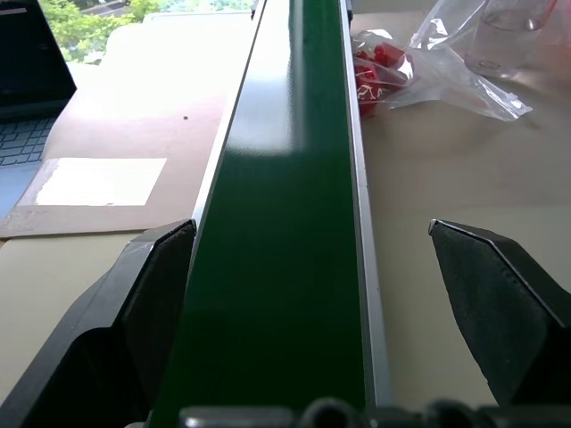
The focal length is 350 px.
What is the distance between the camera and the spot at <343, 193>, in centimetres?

16.9 cm

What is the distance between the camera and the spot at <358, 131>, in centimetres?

20.6 cm

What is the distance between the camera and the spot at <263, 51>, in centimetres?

27.8 cm

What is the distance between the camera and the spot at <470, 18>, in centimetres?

36.5 cm

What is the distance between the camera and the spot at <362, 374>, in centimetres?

11.5 cm

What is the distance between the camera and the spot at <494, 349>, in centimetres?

7.3 cm

